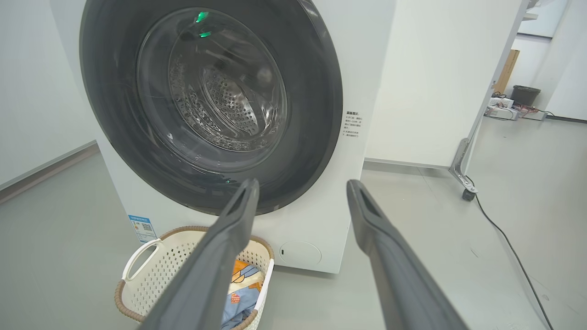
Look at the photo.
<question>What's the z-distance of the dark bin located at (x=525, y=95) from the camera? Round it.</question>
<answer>91 inches.</answer>
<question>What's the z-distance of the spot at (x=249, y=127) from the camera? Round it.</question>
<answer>18 inches.</answer>
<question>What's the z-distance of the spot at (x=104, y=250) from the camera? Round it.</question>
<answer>25 inches.</answer>
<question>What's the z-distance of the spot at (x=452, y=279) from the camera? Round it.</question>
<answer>24 inches.</answer>
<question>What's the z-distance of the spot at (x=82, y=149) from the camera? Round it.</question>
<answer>43 inches.</answer>
